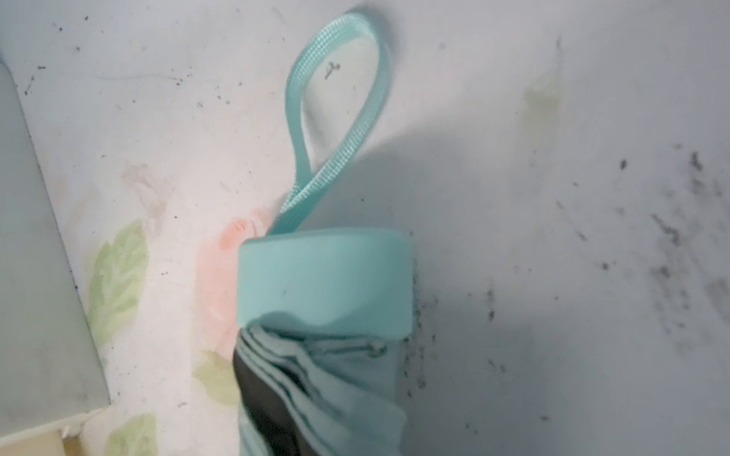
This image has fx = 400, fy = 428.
<question>Work out how far pixel (459, 0) is from pixel (75, 350).
(A) 7 inches
(B) 15 inches</question>
<answer>(A)</answer>
<question>Out of pixel (75, 350) and pixel (646, 148), which one is the farther away?
(A) pixel (75, 350)
(B) pixel (646, 148)</question>
<answer>(A)</answer>
<question>How far is pixel (469, 229) from me, looking through this camera?
(A) 2 inches
(B) 1 inch
(C) 4 inches</question>
<answer>(C)</answer>
